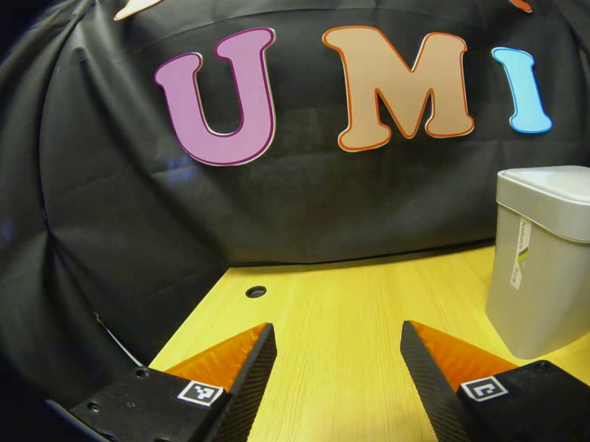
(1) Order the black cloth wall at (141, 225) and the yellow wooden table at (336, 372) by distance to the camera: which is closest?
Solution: The yellow wooden table.
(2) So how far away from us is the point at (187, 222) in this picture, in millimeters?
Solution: 589 mm.
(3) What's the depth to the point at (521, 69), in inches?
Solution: 13.4 in.
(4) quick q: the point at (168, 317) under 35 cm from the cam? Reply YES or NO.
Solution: NO.
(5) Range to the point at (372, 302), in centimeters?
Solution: 45.8 cm.
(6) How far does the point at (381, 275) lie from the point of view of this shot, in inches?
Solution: 21.2 in.
